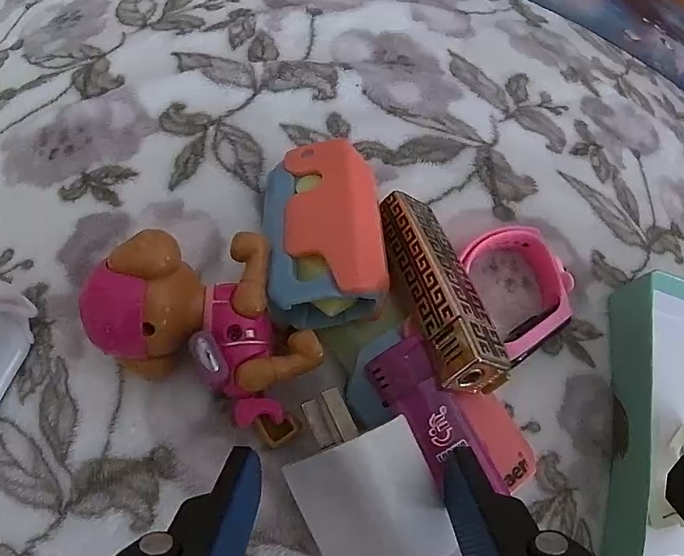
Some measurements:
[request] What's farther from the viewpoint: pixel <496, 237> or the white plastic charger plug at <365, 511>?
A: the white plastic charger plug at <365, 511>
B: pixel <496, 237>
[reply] B
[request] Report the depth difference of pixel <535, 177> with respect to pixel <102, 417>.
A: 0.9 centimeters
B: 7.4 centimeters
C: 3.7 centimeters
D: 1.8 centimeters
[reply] B
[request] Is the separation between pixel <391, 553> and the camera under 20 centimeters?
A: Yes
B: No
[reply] A
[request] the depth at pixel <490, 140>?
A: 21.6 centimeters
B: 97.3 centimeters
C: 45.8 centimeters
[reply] A
